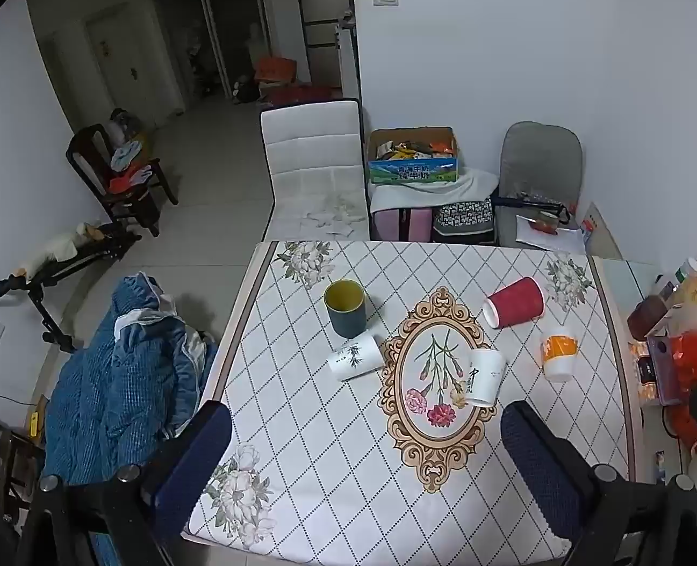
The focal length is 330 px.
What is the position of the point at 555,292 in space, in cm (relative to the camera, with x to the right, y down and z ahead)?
(47.4, 1.5, 64.6)

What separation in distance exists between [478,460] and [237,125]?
3.45 m

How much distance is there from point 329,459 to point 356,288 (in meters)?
0.30

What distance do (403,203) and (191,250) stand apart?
1.36 m

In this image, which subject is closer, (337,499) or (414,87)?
(337,499)

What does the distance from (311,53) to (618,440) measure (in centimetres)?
395.8

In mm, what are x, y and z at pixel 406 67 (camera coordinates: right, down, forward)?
(204, -816, 1035)

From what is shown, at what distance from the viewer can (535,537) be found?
35.4cm

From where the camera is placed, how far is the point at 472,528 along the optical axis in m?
0.39

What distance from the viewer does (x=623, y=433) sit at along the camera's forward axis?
1.396 ft

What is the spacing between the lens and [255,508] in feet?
1.48

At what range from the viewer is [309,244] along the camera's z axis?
806mm

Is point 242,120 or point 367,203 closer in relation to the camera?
point 367,203

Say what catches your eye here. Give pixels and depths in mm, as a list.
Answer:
- blue quilt (115, 372): 839 mm
- diamond-patterned tablecloth (309, 426): 536 mm
- oval flower medallion (438, 388): 551 mm
- red cup (516, 302): 569 mm
- orange-and-white cup (559, 353): 492 mm
- table (623, 350): 526 mm

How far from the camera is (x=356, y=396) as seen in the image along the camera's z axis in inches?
22.12

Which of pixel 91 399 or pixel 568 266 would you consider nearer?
pixel 568 266

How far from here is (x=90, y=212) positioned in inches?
66.03

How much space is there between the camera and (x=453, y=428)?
503mm
